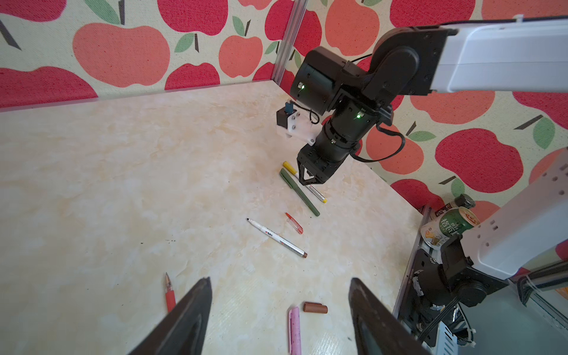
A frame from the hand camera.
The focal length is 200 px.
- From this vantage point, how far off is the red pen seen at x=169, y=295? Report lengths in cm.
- 27.2 centimeters
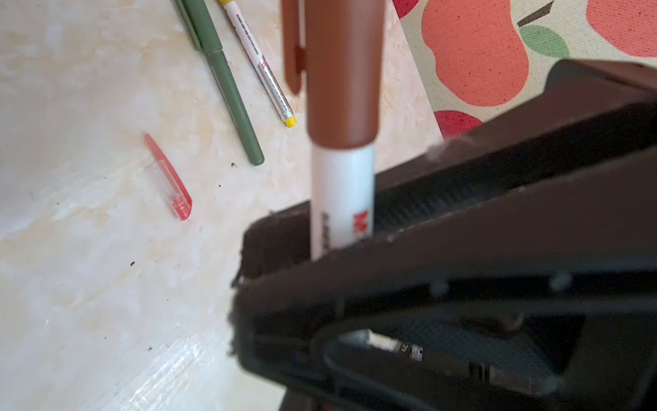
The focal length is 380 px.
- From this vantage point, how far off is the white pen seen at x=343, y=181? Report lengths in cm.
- 5.6 centimeters
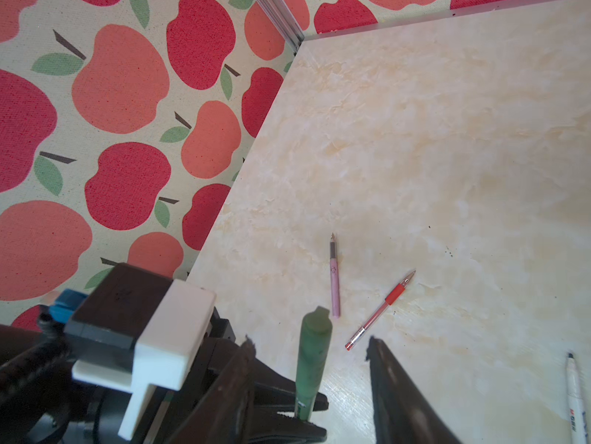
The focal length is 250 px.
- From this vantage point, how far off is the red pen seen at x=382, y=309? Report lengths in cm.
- 33.5 centimeters
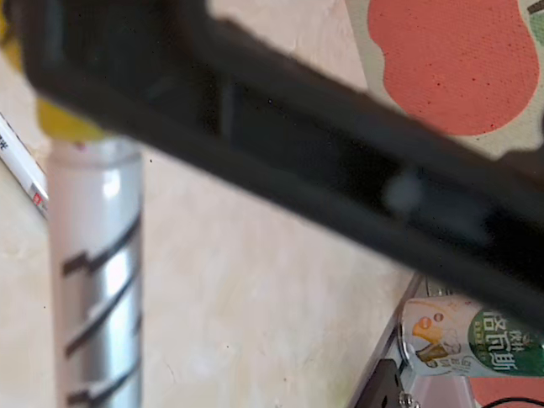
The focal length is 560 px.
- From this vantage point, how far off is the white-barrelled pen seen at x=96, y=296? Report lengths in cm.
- 5.5 centimeters
